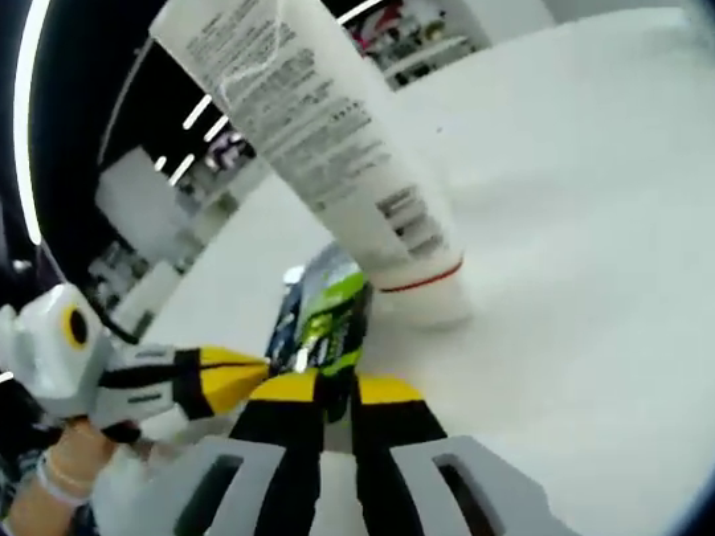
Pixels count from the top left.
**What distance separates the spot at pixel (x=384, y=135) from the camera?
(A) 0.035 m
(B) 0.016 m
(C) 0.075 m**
(C) 0.075 m

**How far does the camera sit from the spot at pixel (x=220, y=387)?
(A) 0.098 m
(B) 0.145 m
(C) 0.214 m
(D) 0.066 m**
(B) 0.145 m

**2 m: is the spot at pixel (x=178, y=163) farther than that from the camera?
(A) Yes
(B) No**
(A) Yes

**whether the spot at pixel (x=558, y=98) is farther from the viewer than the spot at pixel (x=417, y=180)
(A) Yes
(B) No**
(A) Yes

